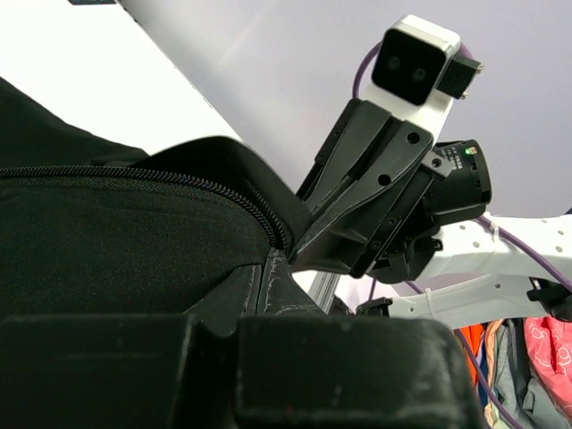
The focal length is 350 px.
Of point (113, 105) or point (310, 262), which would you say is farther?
point (113, 105)

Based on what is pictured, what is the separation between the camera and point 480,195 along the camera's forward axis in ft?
0.936

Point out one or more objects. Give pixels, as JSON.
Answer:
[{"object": "zipper teeth", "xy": [134, 174]}]

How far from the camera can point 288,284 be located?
0.101 meters

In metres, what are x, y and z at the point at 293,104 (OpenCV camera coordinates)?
(0.030, -0.238, 0.733)

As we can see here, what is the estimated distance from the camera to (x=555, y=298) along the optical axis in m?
0.403

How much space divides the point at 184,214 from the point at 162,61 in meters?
0.681

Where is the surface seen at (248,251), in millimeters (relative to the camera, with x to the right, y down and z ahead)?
(-11, 12, 129)

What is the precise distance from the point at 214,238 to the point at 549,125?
696 mm

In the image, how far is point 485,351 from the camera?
0.749 meters

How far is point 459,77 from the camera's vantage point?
0.714 feet

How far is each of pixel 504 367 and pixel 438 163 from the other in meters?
0.676

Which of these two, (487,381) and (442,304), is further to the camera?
(487,381)

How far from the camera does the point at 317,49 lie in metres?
0.664

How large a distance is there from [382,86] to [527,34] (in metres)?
0.488

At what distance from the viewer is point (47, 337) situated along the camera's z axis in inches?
1.30

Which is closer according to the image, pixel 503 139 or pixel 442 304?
pixel 442 304

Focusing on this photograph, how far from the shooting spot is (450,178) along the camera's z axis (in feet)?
0.930
